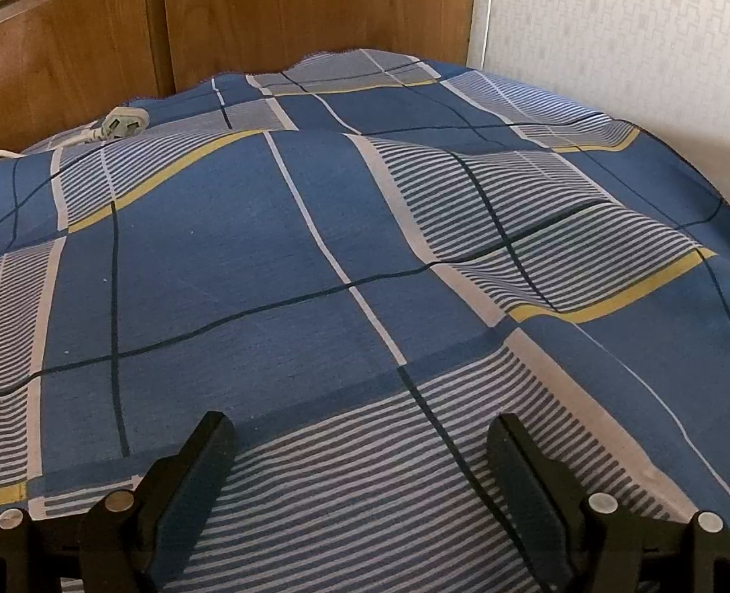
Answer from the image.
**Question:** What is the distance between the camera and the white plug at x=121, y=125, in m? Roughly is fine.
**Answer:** approx. 0.25 metres

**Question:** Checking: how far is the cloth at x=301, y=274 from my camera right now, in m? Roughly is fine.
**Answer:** approx. 0.16 metres

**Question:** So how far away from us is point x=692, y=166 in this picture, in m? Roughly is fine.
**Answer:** approx. 0.24 metres

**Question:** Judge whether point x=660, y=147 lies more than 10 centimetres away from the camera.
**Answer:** yes

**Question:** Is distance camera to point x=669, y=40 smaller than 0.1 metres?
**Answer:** no

